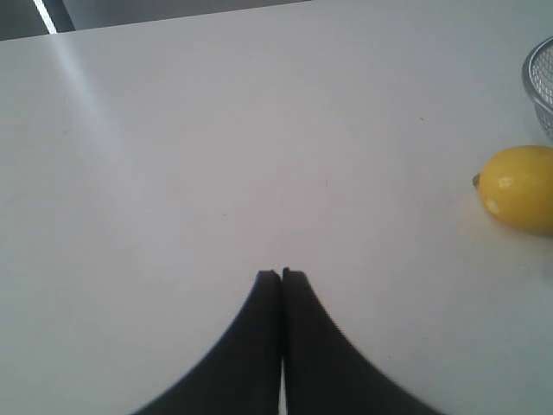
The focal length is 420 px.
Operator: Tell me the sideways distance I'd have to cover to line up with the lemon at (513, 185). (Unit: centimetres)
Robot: right: 14.4 cm
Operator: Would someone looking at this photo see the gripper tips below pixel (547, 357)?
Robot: no
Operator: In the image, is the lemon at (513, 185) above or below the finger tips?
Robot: above
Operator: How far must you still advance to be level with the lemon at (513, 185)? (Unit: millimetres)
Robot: approx. 146 mm
